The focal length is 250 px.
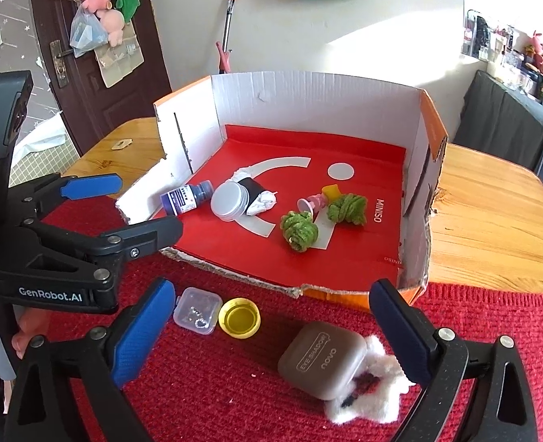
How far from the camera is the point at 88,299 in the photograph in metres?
0.073

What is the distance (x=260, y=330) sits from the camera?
17.5 centimetres

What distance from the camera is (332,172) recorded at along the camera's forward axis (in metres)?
0.291

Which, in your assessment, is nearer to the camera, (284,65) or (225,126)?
(225,126)

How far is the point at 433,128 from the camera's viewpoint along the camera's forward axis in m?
0.153

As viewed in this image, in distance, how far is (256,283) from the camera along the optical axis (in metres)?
0.146

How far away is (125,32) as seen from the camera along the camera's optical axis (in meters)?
0.922

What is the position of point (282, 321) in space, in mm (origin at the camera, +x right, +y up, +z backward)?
(8, -76, -178)

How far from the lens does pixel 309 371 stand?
0.130 metres

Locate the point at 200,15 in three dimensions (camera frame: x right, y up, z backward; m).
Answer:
(-0.409, 1.179, -1.023)

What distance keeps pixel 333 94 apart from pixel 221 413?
332 mm

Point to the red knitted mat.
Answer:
(494, 316)

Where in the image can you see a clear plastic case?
[197, 310]

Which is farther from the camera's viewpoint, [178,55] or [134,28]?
[178,55]

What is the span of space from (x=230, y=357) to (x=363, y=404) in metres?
0.100

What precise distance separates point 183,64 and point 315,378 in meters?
1.747

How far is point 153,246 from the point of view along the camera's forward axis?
12.3cm

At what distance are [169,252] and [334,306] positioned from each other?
0.446ft

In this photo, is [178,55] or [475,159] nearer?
[475,159]

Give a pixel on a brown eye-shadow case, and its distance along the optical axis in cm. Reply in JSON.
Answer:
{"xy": [323, 359], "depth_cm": 13.4}

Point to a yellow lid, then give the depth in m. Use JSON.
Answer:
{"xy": [239, 318], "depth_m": 0.181}
